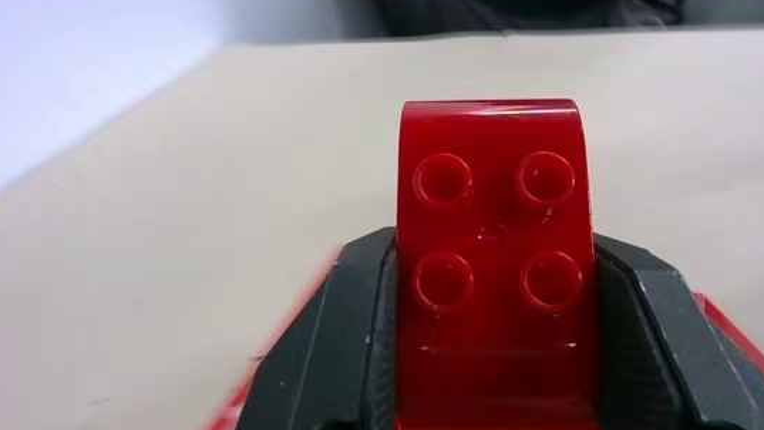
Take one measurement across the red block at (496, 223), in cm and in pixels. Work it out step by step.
Actual span ≈ 5.1 cm
Edges: (495, 102), (498, 426)
Span in pixels = √((498 − 495)² + (426 − 102)²) = 324 px
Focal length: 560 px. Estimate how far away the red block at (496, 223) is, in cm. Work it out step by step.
Depth = focal length × actual span / span in pixels = 560 × 5.1 / 324 = 8.8 cm
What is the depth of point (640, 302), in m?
0.07
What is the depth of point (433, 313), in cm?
8.6
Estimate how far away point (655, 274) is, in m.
0.08
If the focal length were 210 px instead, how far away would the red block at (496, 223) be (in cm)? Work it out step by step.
Depth = focal length × actual span / span in pixels = 210 × 5.1 / 324 = 3.3 cm
